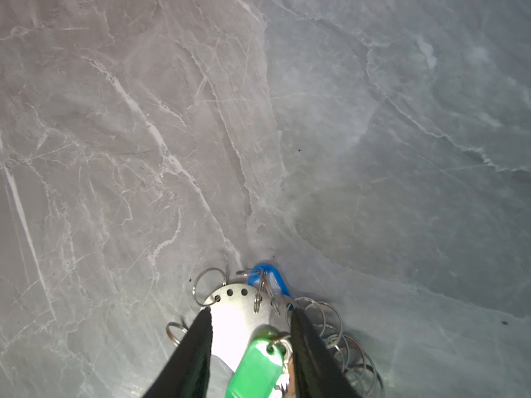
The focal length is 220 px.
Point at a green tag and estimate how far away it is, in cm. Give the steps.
Position in the image: (259, 370)
Edges: (238, 364), (275, 383)
Size in the image = √((275 − 238)² + (383 − 364)²) = 42 px
Real size ≈ 2.2 cm
Depth = focal length × real size ÷ size in the image = 220 × 2.2 ÷ 42 = 11.5 cm
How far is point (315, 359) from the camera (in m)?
0.07
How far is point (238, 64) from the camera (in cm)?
17.6
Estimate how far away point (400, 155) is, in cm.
14.5
